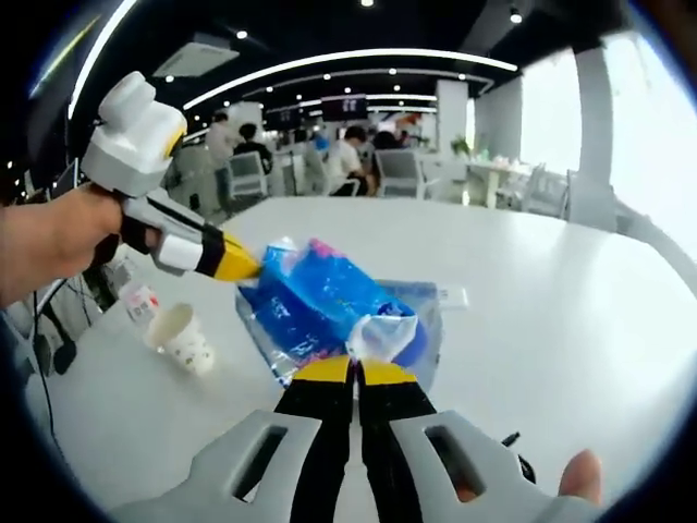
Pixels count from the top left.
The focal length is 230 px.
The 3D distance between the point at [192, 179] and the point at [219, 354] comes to 5416 millimeters.
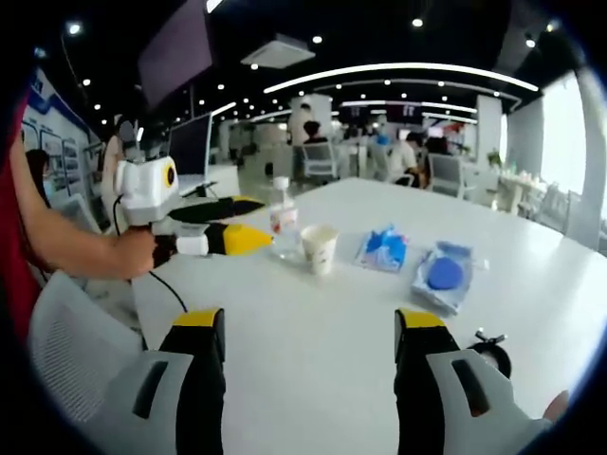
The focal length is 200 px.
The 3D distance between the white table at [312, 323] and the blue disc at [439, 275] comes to 268 millimeters.
